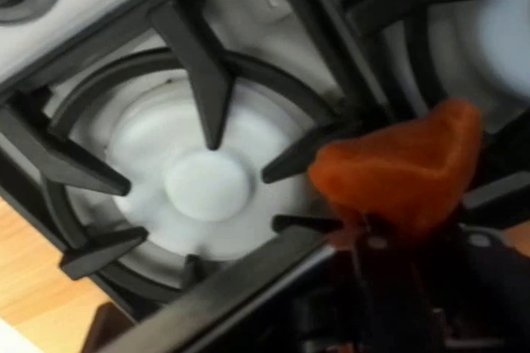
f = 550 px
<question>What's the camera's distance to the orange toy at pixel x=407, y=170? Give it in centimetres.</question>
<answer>approximately 13.0 centimetres</answer>
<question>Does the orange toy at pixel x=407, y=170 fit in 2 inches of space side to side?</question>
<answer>yep</answer>
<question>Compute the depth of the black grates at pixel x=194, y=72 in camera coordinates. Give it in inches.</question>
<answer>approximately 6.2 inches</answer>
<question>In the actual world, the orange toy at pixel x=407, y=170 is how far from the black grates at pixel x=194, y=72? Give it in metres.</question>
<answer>approximately 0.069 metres</answer>
